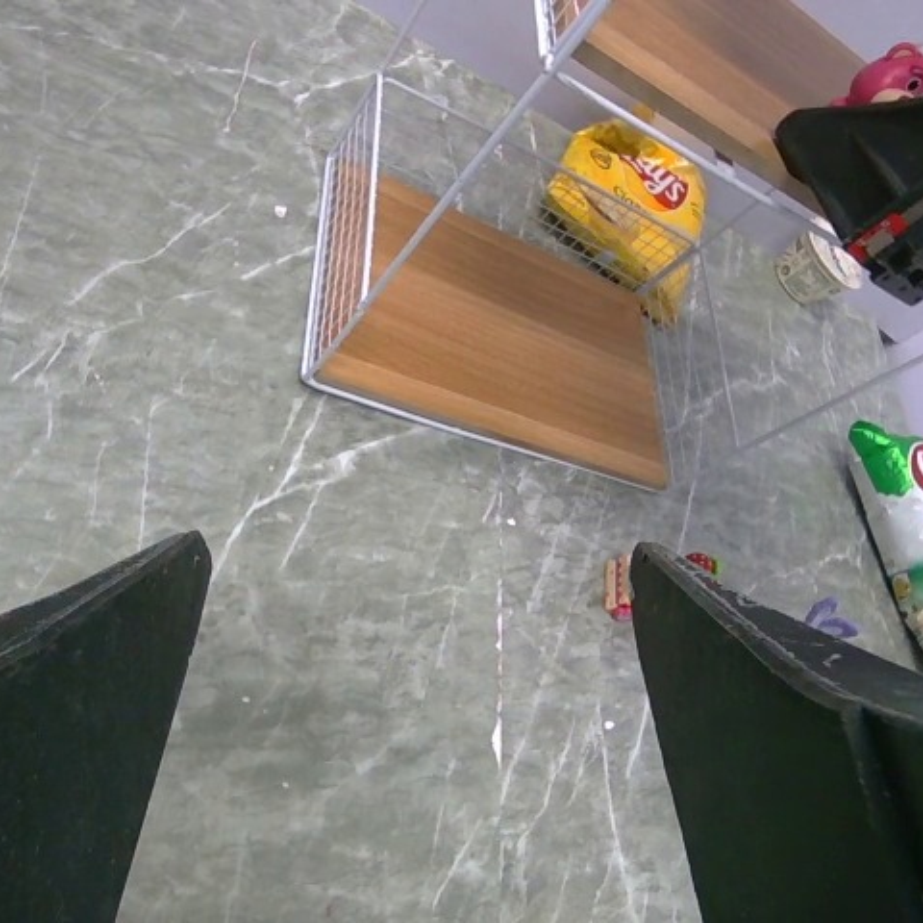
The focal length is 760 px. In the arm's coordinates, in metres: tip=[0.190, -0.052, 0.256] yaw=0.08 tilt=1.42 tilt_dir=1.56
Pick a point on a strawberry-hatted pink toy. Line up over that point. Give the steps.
Strawberry-hatted pink toy: at (912, 72)
Where the gripper would land: (129, 732)
Offset right in the image ≈ 0.192 m
Offset up in the image ≈ 0.240 m
Image right, in the arm's axes = (cos(yaw), sin(yaw)) = (cos(0.08), sin(0.08)) = (0.997, 0.080)
Image up, in the arm's axes = (-sin(yaw), cos(yaw)) = (-0.080, 0.997)
Move = offset right · image right + offset up · image up = 0.192 · (0.997, 0.080) + 0.240 · (-0.080, 0.997) = (0.172, 0.255) m
Goal = tip + move = (0.190, -0.052) + (0.172, 0.255) = (0.362, 0.203) m
Length of the move = √(0.172² + 0.255²) = 0.308 m
Lined up to begin with (within 0.02 m)? 0.308 ≥ 0.02, so no
